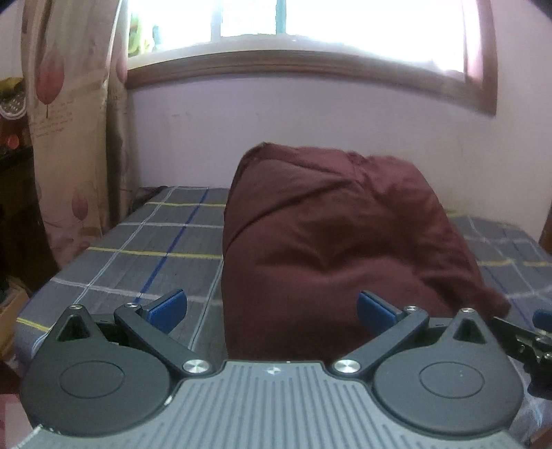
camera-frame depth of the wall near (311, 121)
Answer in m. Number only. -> 0.646
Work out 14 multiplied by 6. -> 84
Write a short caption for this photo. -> A gripper reaches toward a dark maroon cloth on a checked bedsheet.
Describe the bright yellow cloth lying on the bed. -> The cloth on the bed is not yellow; it is dark maroon-brown.
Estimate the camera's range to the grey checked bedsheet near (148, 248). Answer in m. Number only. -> 0.462
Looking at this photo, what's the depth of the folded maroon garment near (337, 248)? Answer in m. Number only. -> 0.211
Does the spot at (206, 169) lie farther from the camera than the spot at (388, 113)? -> Yes
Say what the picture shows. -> A black gripper with blue-edged tips is in front of a dark maroon cloth on a grey checked sheet, with a pale wall, a window and a patterned curtain behind.
